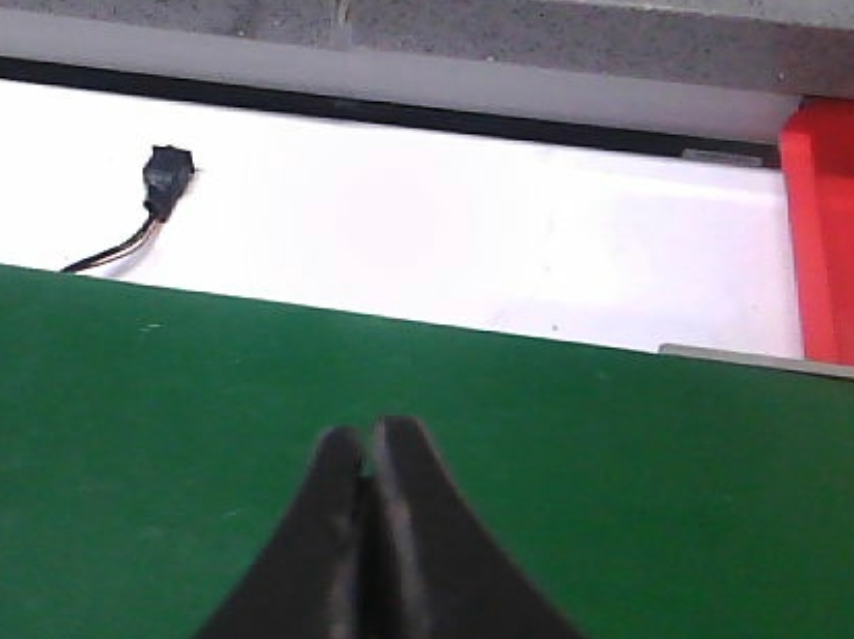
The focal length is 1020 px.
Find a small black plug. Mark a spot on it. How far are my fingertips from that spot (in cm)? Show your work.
Where the fingertips would meet: pixel (387, 506), depth ≈ 11.7 cm
Small black plug: pixel (168, 172), depth ≈ 50.6 cm
Forward = object depth - fingertip depth = 50.6 - 11.7 = 38.9 cm
Right of the fingertips ≈ -9.9 cm
Down from the fingertips ≈ -5.9 cm
Straight-line distance = √(forward² + right² + down²) = √(38.9² + (-9.9)² + (-5.9)²) = 40.6 cm
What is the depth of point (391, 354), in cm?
35.8
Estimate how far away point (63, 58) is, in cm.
56.3
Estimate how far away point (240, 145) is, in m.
0.534
